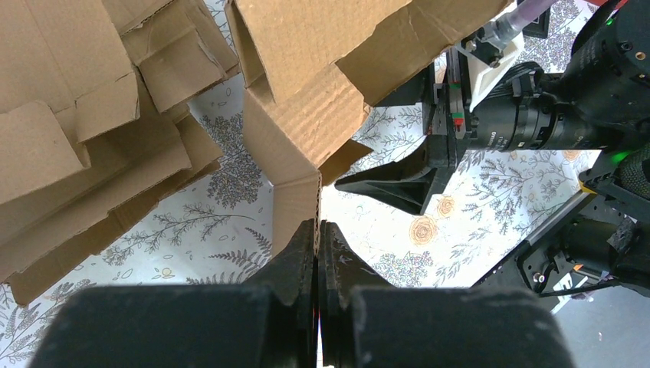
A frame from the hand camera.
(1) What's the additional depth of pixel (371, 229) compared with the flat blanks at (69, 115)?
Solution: 14.7 cm
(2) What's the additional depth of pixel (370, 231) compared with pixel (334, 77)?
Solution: 22.7 cm
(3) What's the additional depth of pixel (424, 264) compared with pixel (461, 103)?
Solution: 19.1 cm
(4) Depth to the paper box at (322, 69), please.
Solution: 13.6 cm
